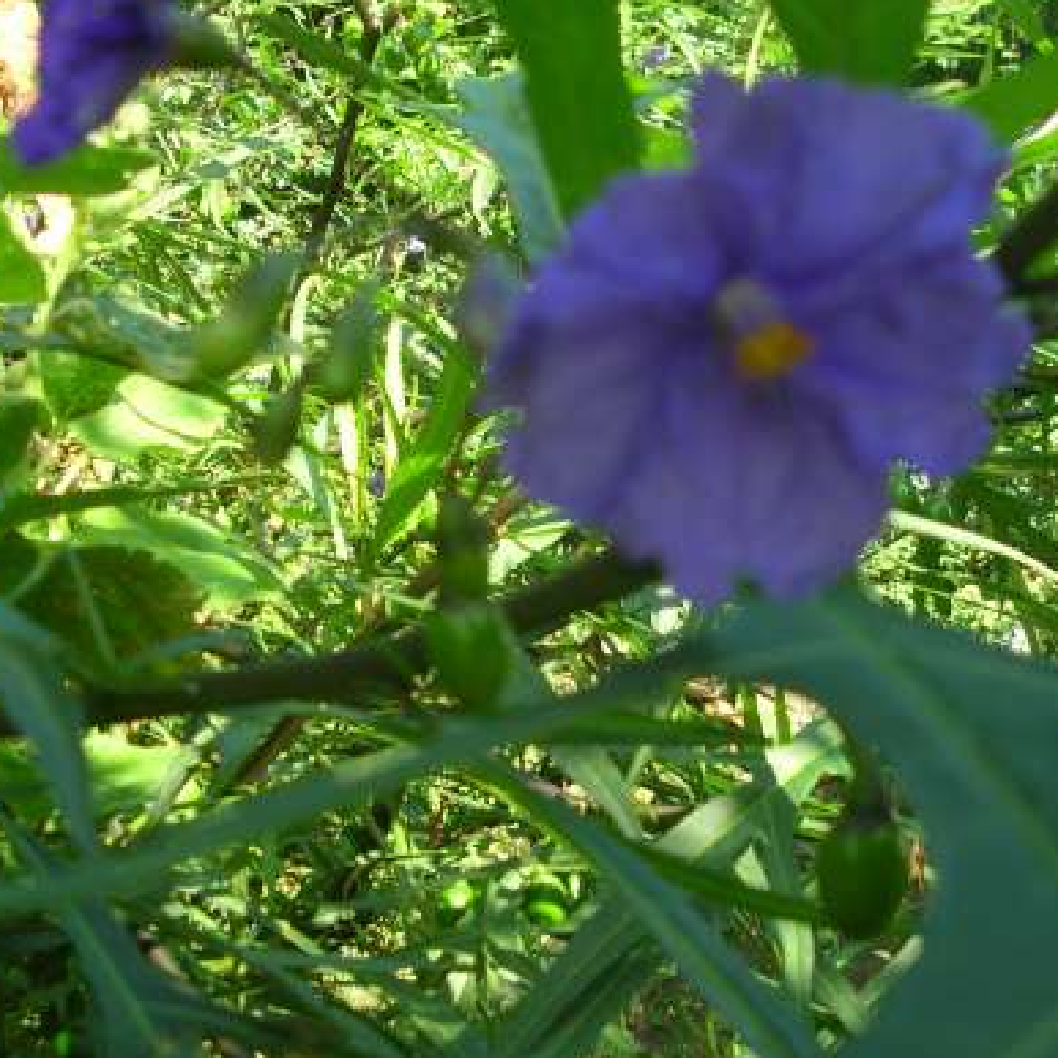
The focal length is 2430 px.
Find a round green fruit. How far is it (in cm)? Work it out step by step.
Pixel: (862, 876)
Edges: (857, 939), (867, 818)
Span in pixels = √((867 − 857)² + (939 − 818)²) = 121 px
True span ≈ 1.5 cm
Distance from the camera = focal length × true span / span in pixels = 2430 × 1.5 / 121 = 30.1 cm
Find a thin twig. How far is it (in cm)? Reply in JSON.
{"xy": [274, 676], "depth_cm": 27.6}
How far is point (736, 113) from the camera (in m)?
0.253
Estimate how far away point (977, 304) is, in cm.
25.1
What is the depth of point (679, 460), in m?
0.265
